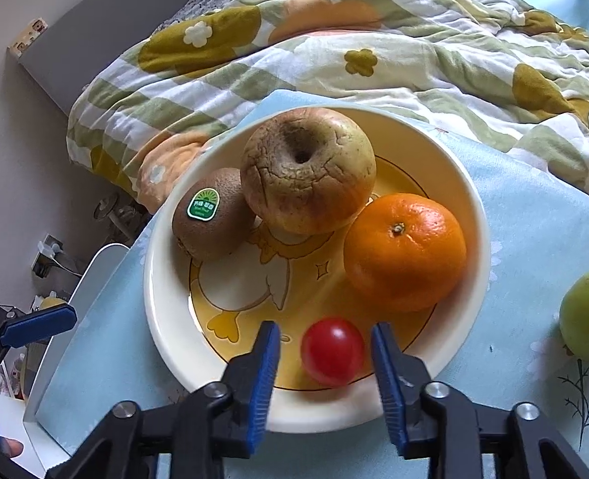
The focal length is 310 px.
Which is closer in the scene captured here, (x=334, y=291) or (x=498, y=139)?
(x=334, y=291)

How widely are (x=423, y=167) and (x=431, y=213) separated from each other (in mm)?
60

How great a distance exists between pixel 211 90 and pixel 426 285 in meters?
0.652

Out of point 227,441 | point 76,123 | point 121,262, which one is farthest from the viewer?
point 76,123

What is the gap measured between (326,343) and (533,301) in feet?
0.409

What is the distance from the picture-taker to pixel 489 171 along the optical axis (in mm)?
182

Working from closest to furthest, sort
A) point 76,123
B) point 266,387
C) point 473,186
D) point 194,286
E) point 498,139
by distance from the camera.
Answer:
1. point 266,387
2. point 473,186
3. point 194,286
4. point 498,139
5. point 76,123

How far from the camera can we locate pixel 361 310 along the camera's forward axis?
6.29 inches

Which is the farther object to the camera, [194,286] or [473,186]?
[194,286]

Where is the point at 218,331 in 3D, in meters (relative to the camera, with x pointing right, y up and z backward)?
(-0.047, -0.055, -0.178)

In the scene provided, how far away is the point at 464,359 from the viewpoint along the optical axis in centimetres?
13.7

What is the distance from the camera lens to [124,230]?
1.036 meters

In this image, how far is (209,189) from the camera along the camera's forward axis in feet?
0.602

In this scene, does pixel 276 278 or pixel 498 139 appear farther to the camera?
pixel 498 139

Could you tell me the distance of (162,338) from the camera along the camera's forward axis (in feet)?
0.511

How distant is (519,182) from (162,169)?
616 mm

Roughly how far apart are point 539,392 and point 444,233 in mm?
109

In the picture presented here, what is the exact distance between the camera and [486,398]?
123 millimetres

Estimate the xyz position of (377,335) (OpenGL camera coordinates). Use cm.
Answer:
(2.9, -3.4, -10.2)

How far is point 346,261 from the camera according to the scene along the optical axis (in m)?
0.143

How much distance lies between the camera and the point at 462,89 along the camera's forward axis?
1.533ft

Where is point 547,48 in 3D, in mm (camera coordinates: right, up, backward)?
(626, 510, -474)

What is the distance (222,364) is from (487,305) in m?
0.153
